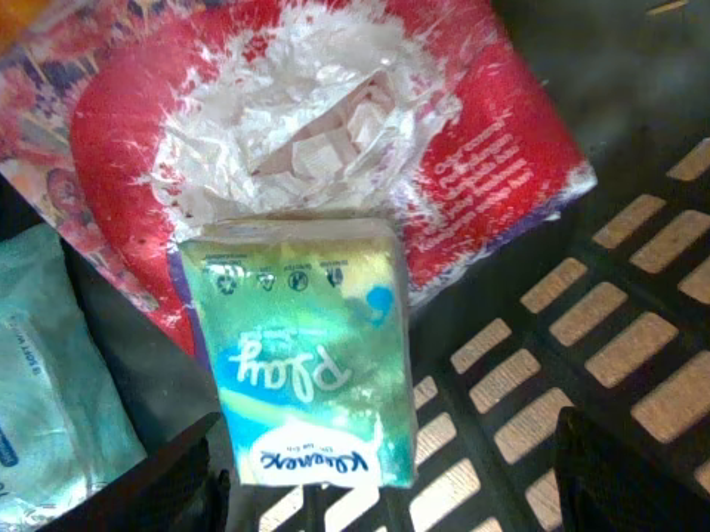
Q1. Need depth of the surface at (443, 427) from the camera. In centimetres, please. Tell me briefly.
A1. Estimated at 16.7 centimetres.

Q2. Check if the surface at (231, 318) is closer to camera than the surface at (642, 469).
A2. Nope

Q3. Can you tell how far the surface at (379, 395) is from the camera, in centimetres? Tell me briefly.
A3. About 11.4 centimetres from the camera.

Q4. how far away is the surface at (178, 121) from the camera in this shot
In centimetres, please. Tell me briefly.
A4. About 12.8 centimetres from the camera.

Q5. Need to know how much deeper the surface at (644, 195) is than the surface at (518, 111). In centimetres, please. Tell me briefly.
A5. Around 4.4 centimetres, I think.

